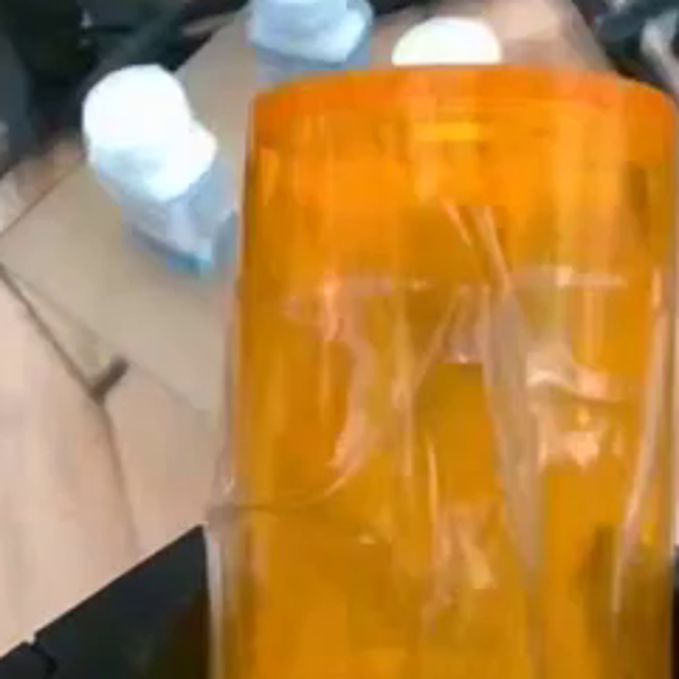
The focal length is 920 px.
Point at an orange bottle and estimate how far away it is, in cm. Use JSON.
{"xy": [457, 452], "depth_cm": 7.9}
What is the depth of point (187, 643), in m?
0.084
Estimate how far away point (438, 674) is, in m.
0.078
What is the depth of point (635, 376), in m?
0.084
